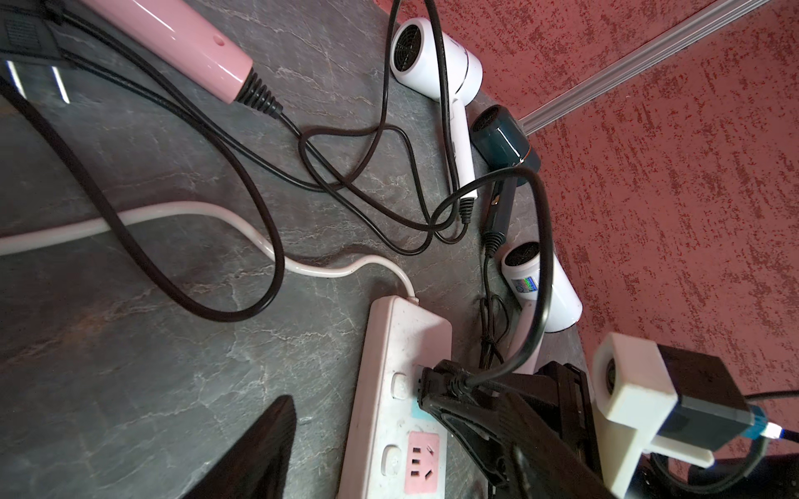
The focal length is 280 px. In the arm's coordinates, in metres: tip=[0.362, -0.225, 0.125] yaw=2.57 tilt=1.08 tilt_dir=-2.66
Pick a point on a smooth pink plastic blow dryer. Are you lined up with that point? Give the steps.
Smooth pink plastic blow dryer: pixel (165, 25)
Going straight down, the gripper lands at: (269, 393)
Gap right in the picture ≈ -0.100 m
Gap up in the picture ≈ 0.171 m
Picture right, in the arm's axes = (cos(yaw), sin(yaw)) = (cos(2.57), sin(2.57)) = (-0.841, 0.541)
Picture up, in the arm's axes = (-sin(yaw), cos(yaw)) = (-0.541, -0.841)
Move = gap right · picture right + gap up · picture up = -0.100 · (-0.841, 0.541) + 0.171 · (-0.541, -0.841) = (-0.008, -0.198) m
Target = tip + move = (0.362, -0.225) + (-0.008, -0.198) = (0.354, -0.423) m
Length of the move = √((-0.008)² + (-0.198)²) = 0.198 m
Lined up (within 0.02 m)? 0.198 ≥ 0.02, so no
